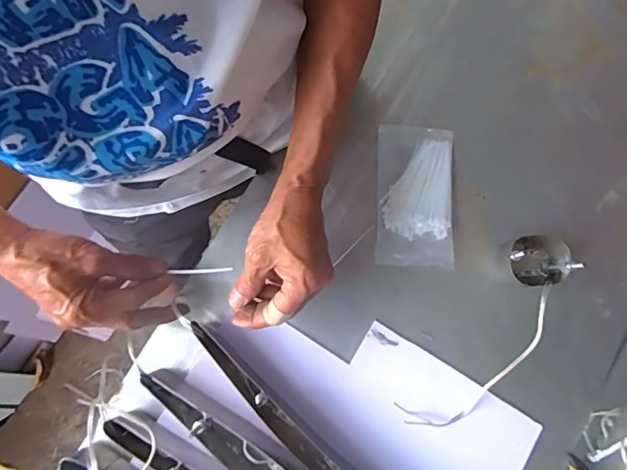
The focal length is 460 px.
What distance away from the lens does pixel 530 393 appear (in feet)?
1.580

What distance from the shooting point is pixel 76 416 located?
1.299 m

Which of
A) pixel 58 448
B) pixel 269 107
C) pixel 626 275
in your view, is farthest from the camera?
pixel 58 448

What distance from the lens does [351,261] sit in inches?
20.23

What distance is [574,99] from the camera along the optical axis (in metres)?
0.515

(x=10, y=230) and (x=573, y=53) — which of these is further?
(x=573, y=53)

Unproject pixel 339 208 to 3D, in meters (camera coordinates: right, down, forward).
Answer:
(0.033, -0.032, 0.524)

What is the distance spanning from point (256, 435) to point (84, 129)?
1.049ft

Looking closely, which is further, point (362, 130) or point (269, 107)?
point (362, 130)

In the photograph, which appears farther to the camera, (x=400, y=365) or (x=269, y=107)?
(x=400, y=365)

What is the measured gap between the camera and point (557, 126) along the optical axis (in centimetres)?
51.5

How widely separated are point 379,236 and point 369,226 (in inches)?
0.68

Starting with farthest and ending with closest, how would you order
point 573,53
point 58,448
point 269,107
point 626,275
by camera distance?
point 58,448 > point 573,53 > point 626,275 > point 269,107

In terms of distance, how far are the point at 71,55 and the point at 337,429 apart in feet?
1.299

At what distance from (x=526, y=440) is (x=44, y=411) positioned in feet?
4.097

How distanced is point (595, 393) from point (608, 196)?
0.219m

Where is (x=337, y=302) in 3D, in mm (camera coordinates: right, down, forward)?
(30, 71, 508)

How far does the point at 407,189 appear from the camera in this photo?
0.513 meters

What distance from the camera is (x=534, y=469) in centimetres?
47.2

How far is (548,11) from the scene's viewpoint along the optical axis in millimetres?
550

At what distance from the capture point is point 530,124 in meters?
0.519

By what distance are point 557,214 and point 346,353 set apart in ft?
0.934

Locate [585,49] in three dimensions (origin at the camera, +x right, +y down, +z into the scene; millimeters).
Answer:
(350, -239, 527)
